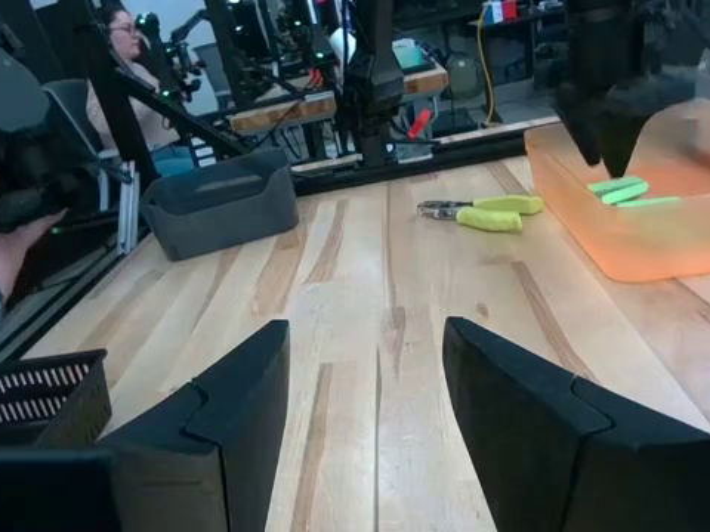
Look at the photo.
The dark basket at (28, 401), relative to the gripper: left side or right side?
Should be left.
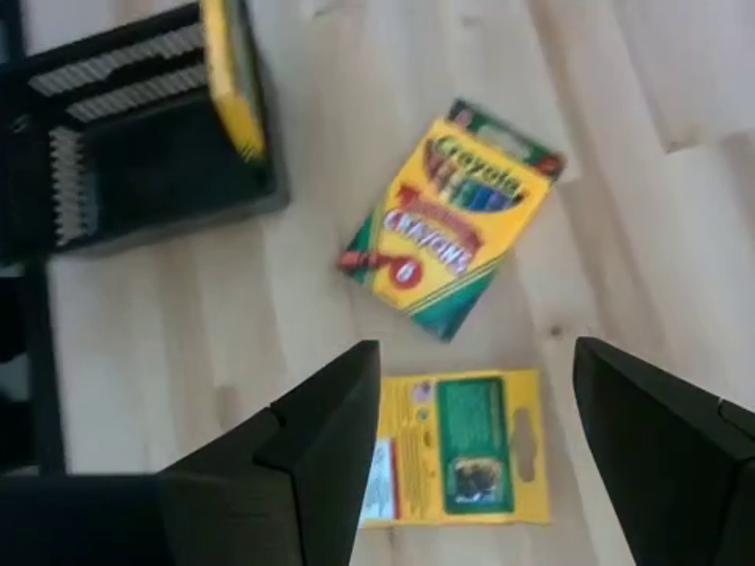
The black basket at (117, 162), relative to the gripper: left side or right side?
Should be left.
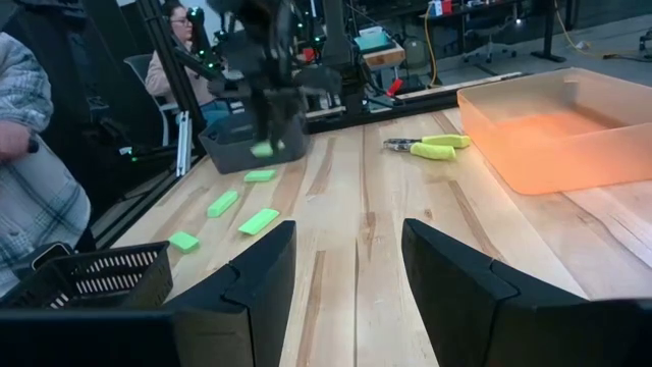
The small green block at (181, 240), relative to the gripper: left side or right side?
Should be left.
